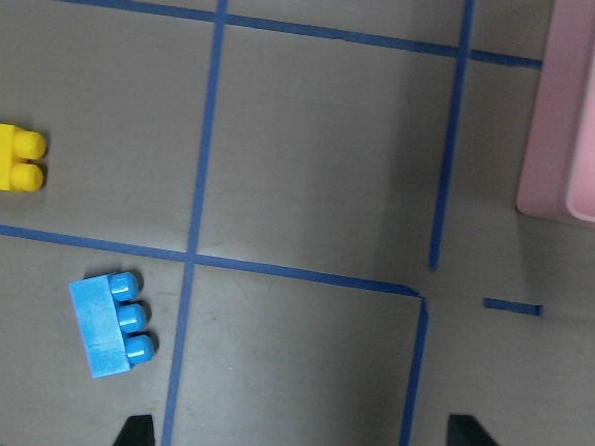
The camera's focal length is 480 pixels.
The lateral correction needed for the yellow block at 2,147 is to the left.
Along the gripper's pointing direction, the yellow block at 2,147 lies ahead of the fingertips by 30.7 cm.
